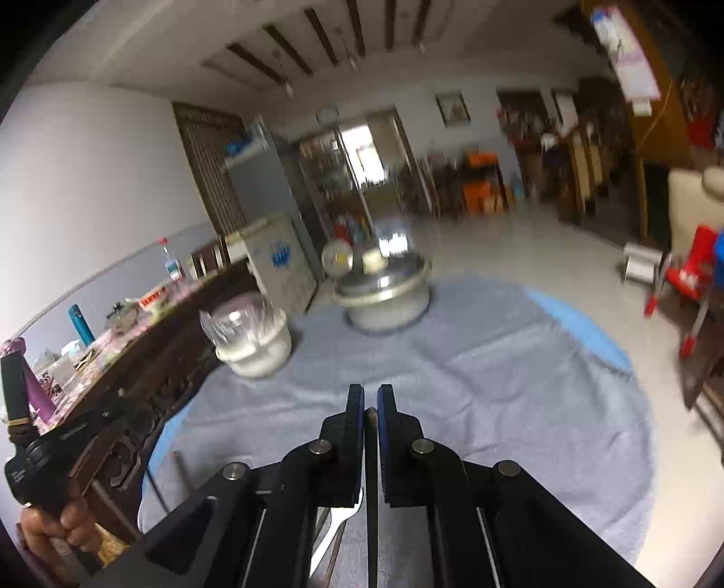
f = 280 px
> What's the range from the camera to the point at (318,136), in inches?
154.2 in.
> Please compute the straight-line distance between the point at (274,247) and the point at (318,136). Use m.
3.073 m.
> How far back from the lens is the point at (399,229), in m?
4.123 m.
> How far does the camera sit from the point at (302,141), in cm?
393.1 cm.
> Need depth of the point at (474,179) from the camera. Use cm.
358.5 cm.
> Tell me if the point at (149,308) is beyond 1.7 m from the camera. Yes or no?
No.
